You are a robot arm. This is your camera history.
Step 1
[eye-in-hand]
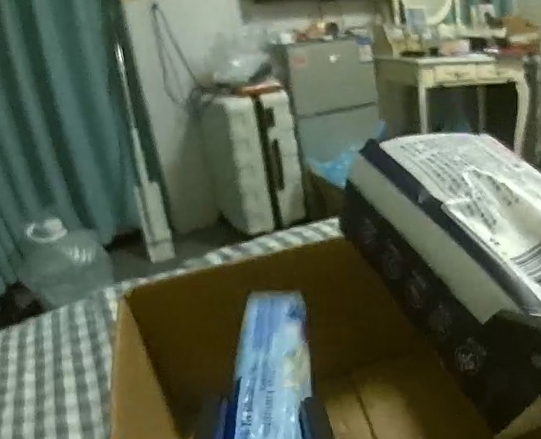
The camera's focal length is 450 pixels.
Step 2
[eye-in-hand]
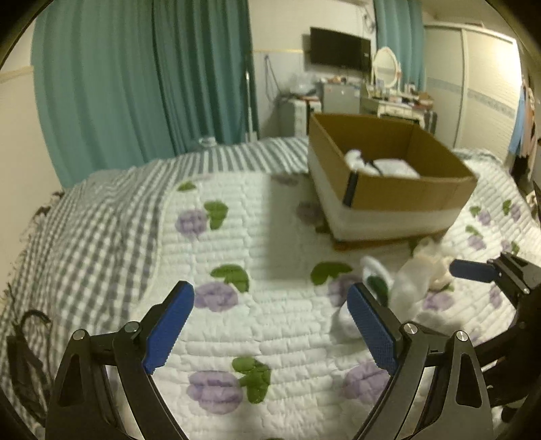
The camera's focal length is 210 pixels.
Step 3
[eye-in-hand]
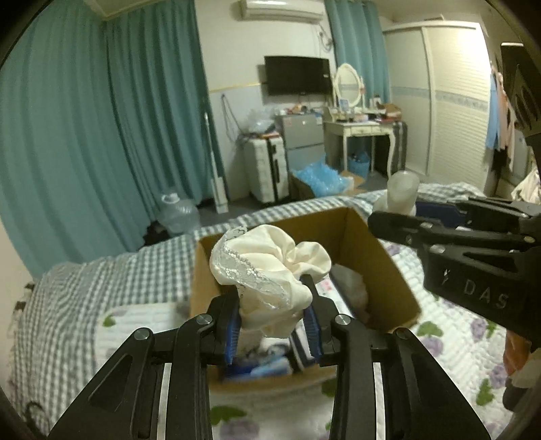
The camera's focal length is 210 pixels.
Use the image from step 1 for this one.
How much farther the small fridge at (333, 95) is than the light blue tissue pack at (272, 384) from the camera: 155 cm.
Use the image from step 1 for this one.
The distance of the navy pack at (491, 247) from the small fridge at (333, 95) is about 162 cm.
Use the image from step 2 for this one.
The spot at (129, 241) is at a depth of 21 cm.
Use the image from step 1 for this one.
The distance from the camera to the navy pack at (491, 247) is 11 cm.
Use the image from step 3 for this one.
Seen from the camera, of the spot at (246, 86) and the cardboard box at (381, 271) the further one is the spot at (246, 86).
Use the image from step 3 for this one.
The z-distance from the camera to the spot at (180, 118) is 156 cm.
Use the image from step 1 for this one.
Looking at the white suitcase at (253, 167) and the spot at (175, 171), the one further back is the spot at (175, 171).
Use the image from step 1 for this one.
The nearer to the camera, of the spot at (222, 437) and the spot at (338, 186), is the spot at (222, 437).
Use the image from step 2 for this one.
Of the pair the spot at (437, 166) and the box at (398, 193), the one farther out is the spot at (437, 166).
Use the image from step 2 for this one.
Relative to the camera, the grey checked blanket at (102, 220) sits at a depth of 22 cm.
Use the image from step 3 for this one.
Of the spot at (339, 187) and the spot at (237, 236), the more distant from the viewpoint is the spot at (339, 187).
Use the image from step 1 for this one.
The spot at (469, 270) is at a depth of 11 cm.
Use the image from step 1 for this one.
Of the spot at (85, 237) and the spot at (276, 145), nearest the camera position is the spot at (85, 237).
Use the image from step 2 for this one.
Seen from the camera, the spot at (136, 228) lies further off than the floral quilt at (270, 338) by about 7 cm.
